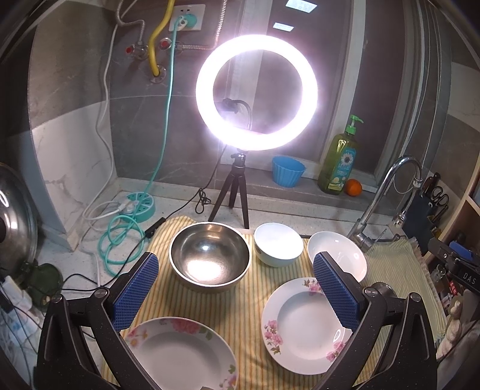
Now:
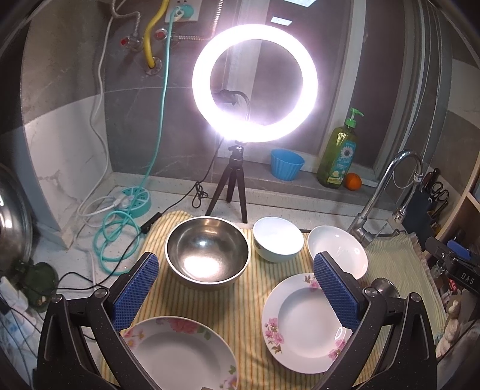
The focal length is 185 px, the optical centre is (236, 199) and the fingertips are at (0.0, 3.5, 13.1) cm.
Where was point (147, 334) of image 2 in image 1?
[150, 334]
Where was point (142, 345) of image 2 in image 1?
[145, 345]
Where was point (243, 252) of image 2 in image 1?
[244, 257]
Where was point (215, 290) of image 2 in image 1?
[217, 292]
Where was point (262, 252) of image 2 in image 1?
[263, 257]
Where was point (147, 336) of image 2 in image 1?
[150, 336]
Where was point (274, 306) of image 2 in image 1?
[273, 309]
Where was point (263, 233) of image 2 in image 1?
[264, 238]
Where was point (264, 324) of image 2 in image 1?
[264, 326]
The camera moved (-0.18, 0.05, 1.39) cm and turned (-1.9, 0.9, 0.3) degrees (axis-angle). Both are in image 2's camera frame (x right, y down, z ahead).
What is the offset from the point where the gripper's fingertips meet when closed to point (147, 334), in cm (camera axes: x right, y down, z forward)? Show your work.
Same point in image 1: (150, 334)
Lens distortion: too large to triangulate
Depth by eye ≈ 19.8 cm
Right of the camera ≈ -13.4 cm
Down from the camera ≈ 20.4 cm
Offset = (right, down, depth) − fingertips = (-13.4, 20.4, 19.8) − (0.0, 3.5, 13.1) = (-13.4, 16.9, 6.7) cm
If I closed now, would that point be between the fingertips? no
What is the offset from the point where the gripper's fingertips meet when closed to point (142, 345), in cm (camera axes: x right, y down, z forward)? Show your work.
Same point in image 1: (145, 345)
Lens distortion: too large to triangulate
Depth by eye ≈ 18.5 cm
Right of the camera ≈ -14.1 cm
Down from the camera ≈ 22.0 cm
Offset = (right, down, depth) − fingertips = (-14.1, 22.0, 18.5) − (0.0, 3.5, 13.1) = (-14.1, 18.5, 5.4) cm
If I closed now, would that point be between the fingertips? no
